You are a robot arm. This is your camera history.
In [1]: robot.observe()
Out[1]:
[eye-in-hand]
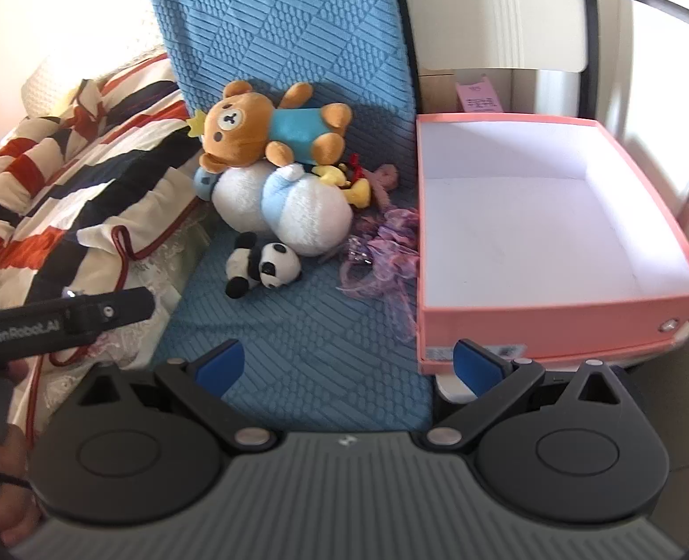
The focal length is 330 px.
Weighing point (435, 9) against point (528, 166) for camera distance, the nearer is point (435, 9).
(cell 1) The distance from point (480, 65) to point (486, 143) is 5 inches.
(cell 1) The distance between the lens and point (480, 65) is 14 inches.
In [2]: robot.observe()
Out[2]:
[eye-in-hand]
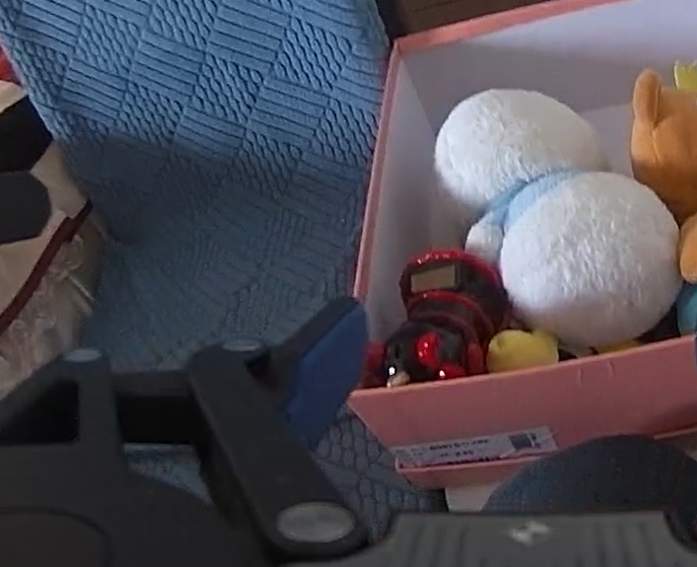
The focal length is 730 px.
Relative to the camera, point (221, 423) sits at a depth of 3 inches.
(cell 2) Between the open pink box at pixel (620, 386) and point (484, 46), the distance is 12 inches.
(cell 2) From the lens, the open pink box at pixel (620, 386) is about 13 inches away.
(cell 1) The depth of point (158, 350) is 14 inches.
